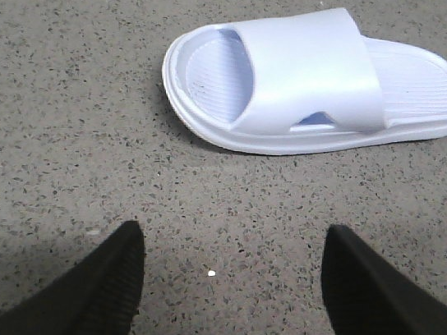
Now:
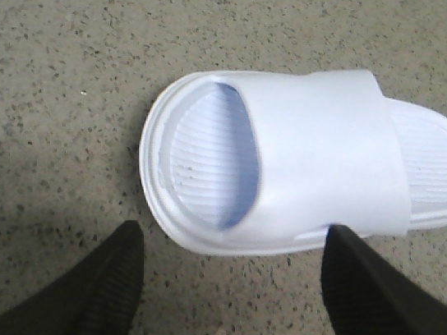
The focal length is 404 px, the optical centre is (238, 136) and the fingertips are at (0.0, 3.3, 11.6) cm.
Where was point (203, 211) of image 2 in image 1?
[215, 113]
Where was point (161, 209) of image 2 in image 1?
[181, 106]
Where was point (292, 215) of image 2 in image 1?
[283, 105]
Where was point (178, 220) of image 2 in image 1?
[195, 113]
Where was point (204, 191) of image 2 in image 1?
[215, 101]
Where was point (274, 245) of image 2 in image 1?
[276, 139]
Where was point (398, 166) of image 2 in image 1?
[370, 72]
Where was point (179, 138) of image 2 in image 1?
[192, 66]
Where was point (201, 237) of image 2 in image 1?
[214, 125]
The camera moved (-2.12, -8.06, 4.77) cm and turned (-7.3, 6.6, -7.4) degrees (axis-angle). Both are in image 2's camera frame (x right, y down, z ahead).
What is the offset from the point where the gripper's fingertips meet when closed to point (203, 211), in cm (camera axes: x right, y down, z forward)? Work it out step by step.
Same point in image 1: (215, 113)
Lens distortion: small
Without the rotation = (215, 113) rotated by (7.3, -6.6, 7.4) degrees = (174, 54)
Parallax in y = 54 - 211 = -157 px
Pixels from centre = 54 - 136 = -82 px
Depth = (focal length · move down - pixels from centre · move ahead) / parallax = (404 · (-8.06) - (-82) · 4.77) / (-157) = (-3256.24 - (-391.14)) / (-157) = -2865.1 / (-157) = 18.2 cm
Right of the camera = (x - centre x) · depth / focal length = (203 - 238) · 18.2 / 404 = -1.6 cm
Down from the camera = (y - centre y) · depth / focal length = (211 - 136) · 18.2 / 404 = 3.4 cm
From the fingertips = (right, down, depth) - fingertips = (-1.6, 3.4, 18.2) - (0.0, 3.3, 11.6) = (-1.6, 0.1, 6.6) cm
Between the fingers? no
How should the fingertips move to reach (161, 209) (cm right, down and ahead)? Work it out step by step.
Same point in image 1: (181, 106)
Lens distortion: small
Without the rotation = (181, 106) rotated by (7.3, -6.6, 7.4) degrees = (139, 42)
Parallax in y = 42 - 209 = -167 px
Pixels from centre = 42 - 136 = -94 px
Depth = (focal length · move down - pixels from centre · move ahead) / parallax = (404 · (-8.06) - (-94) · 4.77) / (-167) = (-3256.24 - (-448.38)) / (-167) = -2807.86 / (-167) = 16.8 cm
Right of the camera = (x - centre x) · depth / focal length = (161 - 238) · 16.8 / 404 = -3.2 cm
Down from the camera = (y - centre y) · depth / focal length = (209 - 136) · 16.8 / 404 = 3.0 cm
From the fingertips = (right, down, depth) - fingertips = (-3.2, 3.0, 16.8) - (0.0, 3.3, 11.6) = (-3.2, -0.3, 5.2) cm
Between the fingers? no
